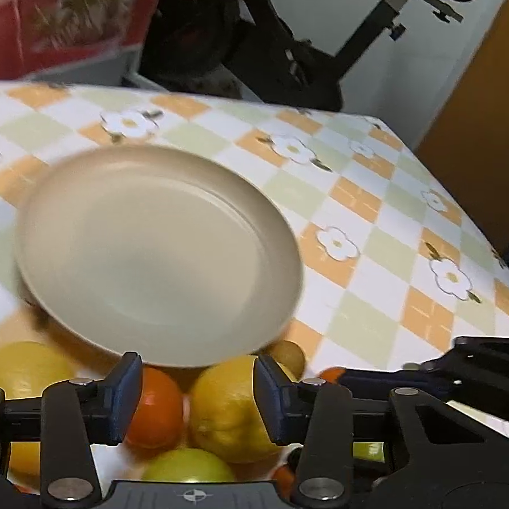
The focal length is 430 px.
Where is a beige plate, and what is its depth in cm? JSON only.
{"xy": [152, 251], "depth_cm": 29.8}
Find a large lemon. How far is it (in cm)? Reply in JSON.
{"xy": [25, 367], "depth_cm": 17.0}
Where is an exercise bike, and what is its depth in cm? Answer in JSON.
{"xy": [199, 32], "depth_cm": 123.6}
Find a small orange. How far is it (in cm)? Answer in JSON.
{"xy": [158, 421], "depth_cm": 19.7}
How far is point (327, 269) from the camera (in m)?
0.340
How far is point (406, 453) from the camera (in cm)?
6.8
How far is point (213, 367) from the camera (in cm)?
20.4
